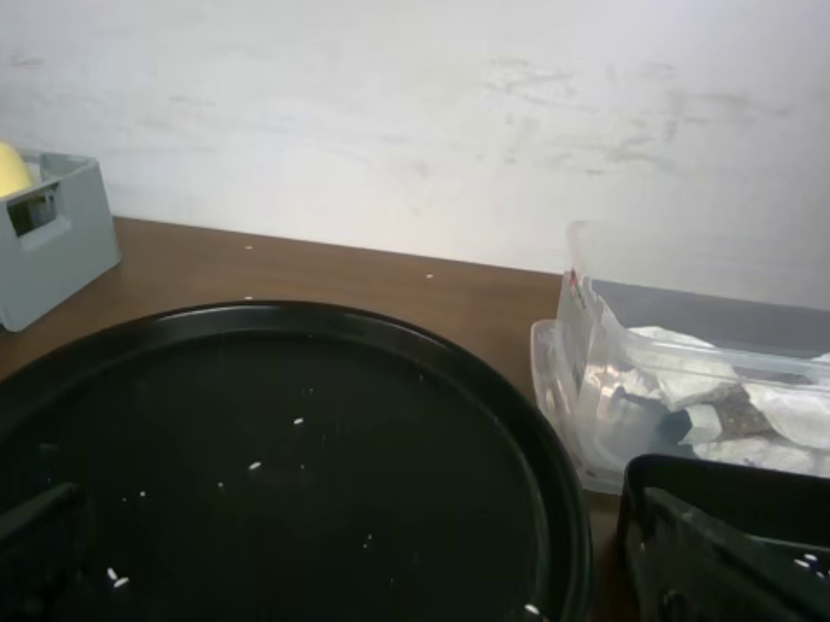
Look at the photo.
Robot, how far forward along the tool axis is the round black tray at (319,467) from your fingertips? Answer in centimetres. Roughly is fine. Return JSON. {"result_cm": 19}
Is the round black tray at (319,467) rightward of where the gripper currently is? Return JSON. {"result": false}
